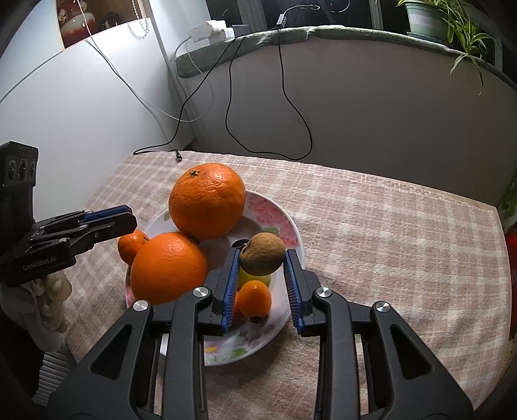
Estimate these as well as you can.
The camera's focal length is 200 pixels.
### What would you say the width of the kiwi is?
2.3 centimetres

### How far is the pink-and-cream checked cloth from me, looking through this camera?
14.8 centimetres

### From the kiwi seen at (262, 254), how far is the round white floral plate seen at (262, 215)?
8.7 centimetres

